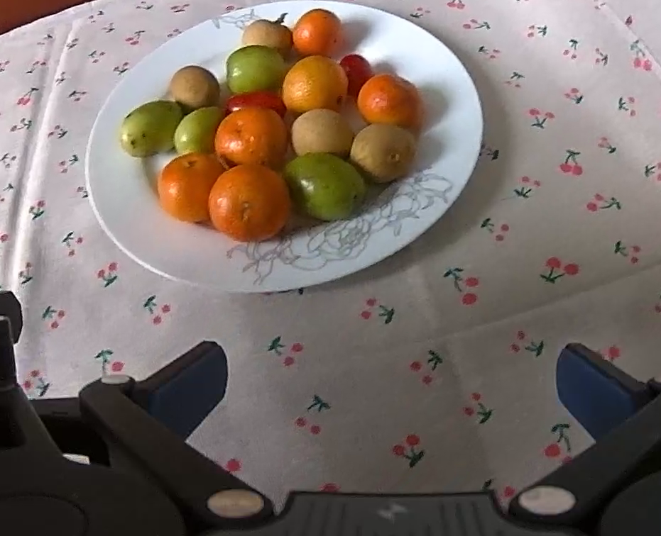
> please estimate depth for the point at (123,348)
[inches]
Maybe 8.3 inches.
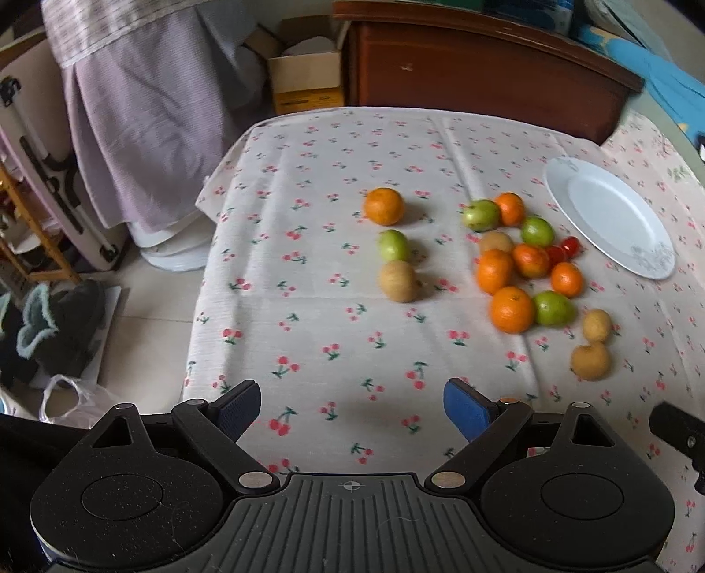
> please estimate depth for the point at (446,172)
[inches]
Maybe 12.2 inches.
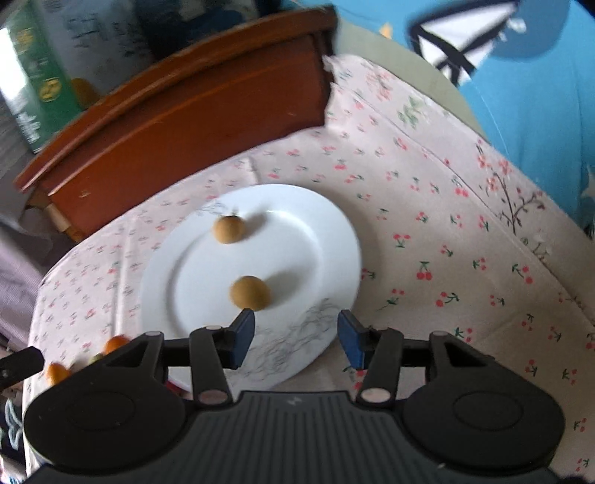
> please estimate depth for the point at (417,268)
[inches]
Maybe 7.7 inches.
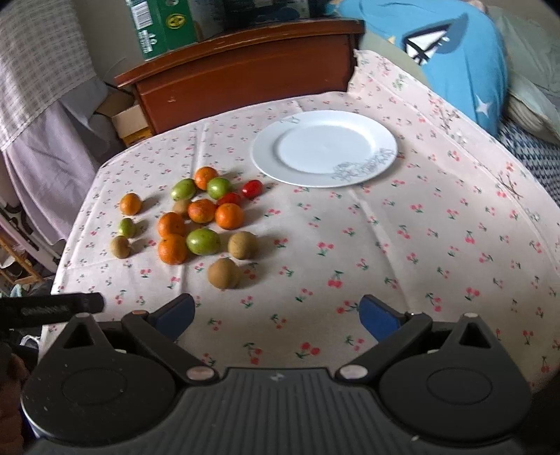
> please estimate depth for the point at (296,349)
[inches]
Maybe 7.2 inches.
